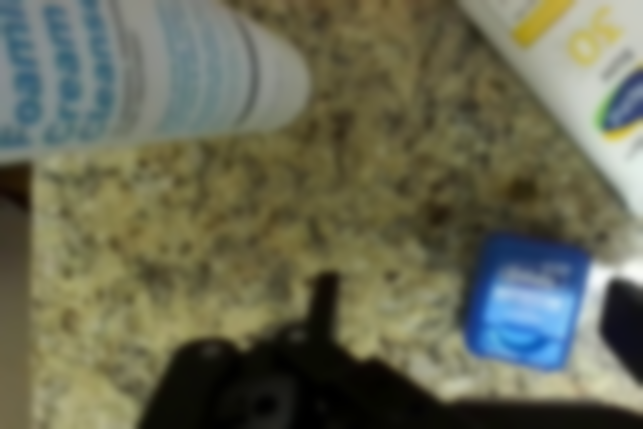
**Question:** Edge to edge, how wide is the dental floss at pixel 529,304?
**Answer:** Approximately 4.0 centimeters.

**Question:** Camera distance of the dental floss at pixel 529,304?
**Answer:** Approximately 18.2 centimeters.

